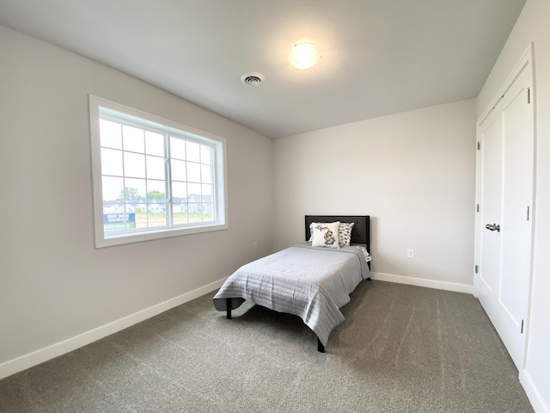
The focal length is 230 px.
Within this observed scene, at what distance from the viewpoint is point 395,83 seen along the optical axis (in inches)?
91.0

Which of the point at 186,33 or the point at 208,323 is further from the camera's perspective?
the point at 208,323

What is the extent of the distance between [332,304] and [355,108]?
7.77 ft

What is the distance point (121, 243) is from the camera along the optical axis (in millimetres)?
2084

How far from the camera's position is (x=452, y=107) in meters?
2.78

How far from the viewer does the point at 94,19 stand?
1.49 metres

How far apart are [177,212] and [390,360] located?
246cm

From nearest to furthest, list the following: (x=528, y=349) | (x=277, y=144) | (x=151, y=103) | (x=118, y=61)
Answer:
(x=528, y=349), (x=118, y=61), (x=151, y=103), (x=277, y=144)

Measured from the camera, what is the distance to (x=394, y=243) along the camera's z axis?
3170 millimetres

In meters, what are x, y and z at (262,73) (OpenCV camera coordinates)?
(-0.12, -1.23, 2.11)

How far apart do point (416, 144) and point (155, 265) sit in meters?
3.46

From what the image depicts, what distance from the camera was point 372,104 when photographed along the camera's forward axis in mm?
2793

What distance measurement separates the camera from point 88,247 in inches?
74.6

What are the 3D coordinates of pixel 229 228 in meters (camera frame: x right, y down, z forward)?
(-0.65, 0.31, 3.25)

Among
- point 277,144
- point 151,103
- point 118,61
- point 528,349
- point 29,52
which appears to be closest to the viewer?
point 528,349

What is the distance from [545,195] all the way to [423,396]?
1.28 m

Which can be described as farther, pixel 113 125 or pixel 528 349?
pixel 113 125

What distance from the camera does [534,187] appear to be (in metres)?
1.30

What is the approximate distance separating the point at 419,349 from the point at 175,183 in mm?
2779

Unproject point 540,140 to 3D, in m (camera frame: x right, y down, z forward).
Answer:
(1.47, -0.36, 1.26)

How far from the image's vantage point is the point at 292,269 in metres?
2.16

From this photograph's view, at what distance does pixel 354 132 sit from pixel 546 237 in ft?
8.41

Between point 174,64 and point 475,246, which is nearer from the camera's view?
point 174,64
